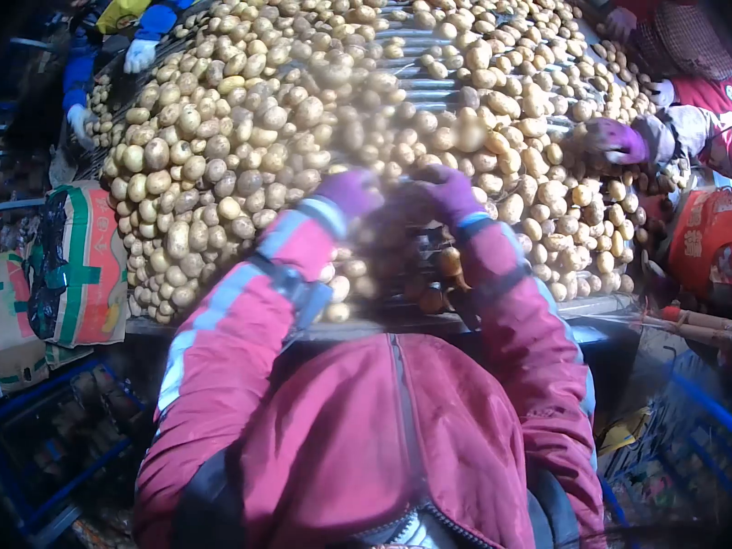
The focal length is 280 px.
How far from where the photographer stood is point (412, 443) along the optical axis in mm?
159

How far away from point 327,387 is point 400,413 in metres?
0.074

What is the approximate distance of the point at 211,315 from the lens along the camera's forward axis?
10.82 inches

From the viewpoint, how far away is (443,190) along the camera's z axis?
38.6 centimetres

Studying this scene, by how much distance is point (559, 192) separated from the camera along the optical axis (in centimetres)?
44.9

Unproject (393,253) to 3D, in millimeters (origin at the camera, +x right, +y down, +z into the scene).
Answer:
(49, -38, 505)

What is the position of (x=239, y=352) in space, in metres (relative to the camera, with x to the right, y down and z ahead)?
(-0.138, 0.085, 0.278)

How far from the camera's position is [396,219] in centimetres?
49.2

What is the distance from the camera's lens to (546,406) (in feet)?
0.707

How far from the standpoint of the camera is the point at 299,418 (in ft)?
0.651

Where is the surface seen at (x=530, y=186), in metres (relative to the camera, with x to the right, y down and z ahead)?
(0.315, -0.170, 0.456)

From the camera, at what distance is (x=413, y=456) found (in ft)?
0.488

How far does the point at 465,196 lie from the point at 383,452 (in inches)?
14.12

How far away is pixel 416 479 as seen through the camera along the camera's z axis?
0.131 m
